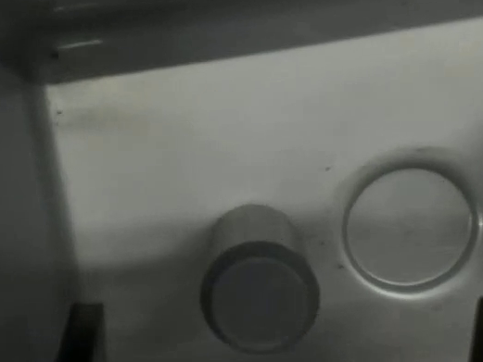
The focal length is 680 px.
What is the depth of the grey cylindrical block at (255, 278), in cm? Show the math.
True size ≈ 2.4 cm
Edges: (208, 269), (319, 292)
Apparent size = √((319 - 208)² + (292 - 269)²) = 113 px
Distance = focal length · true size / apparent size = 680 · 2.4 / 113 = 14.4 cm
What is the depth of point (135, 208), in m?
0.202
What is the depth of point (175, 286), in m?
0.207
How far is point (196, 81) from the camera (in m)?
0.194
